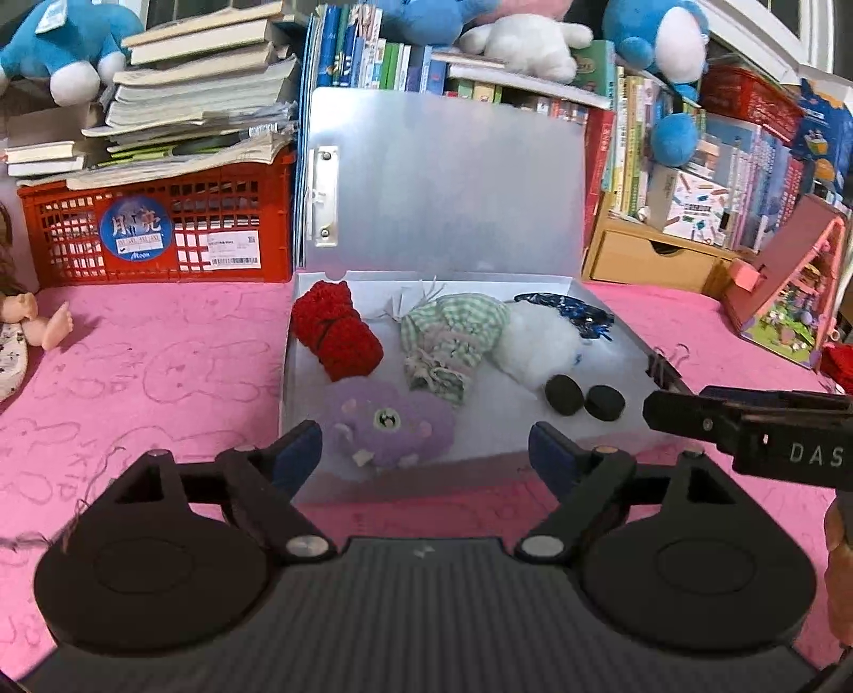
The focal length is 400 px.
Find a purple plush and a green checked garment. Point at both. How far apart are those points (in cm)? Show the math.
Purple plush: pixel (374, 424), depth ≈ 21.1 cm
Green checked garment: pixel (445, 335), depth ≈ 28.8 cm
Gap across the image ≈ 6.4 cm
Depth gap = 28.8 - 21.1 = 7.7 cm
Total distance = sqrt(gap across the image^2 + depth gap^2) = sqrt(6.4^2 + 7.7^2) = 10.0 cm
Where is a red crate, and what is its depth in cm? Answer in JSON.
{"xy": [238, 195], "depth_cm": 35.5}
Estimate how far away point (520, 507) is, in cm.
21.4
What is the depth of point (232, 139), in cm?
29.3
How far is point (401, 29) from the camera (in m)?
0.355
